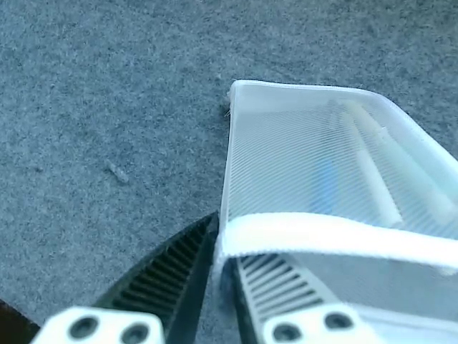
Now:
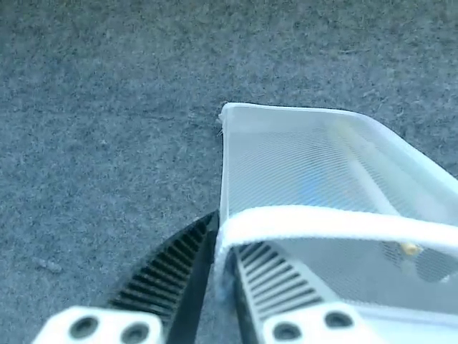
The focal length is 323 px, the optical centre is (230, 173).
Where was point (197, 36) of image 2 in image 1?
[360, 10]
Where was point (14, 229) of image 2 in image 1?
[101, 125]
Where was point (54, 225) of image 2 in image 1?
[140, 137]
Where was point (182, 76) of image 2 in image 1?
[328, 43]
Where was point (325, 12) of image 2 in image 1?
out of view
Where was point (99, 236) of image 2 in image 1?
[179, 167]
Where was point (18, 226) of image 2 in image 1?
[106, 124]
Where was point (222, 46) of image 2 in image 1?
[383, 29]
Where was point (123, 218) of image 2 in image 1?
[209, 159]
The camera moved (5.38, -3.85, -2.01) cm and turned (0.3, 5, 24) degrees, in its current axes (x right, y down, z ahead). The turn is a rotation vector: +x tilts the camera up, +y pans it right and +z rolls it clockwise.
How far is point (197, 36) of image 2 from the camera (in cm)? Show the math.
In image 1: (360, 10)
Lens distortion: small
Corrected for the turn = (360, 10) rotated by (-0.3, -5, -24) degrees = (254, -17)
Parallax in x = 254 - 197 = 57 px
Pixels from centre = 254 - 230 = 24 px
Depth = (focal length * move right - pixels from centre * move ahead) / parallax = (323 * 5.38 - 24 * (-2.01)) / 57 = (1737.74 - (-48.24)) / 57 = 1785.98 / 57 = 31.3 cm
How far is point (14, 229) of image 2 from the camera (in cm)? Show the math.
In image 1: (101, 125)
Lens distortion: small
Corrected for the turn = (101, 125) rotated by (-0.3, -5, -24) degrees = (59, 190)
Parallax in x = 59 - 14 = 45 px
Pixels from centre = 59 - 230 = -171 px
Depth = (focal length * move right - pixels from centre * move ahead) / parallax = (323 * 5.38 - (-171) * (-2.01)) / 45 = (1737.74 - 343.71) / 45 = 1394.03 / 45 = 31.0 cm
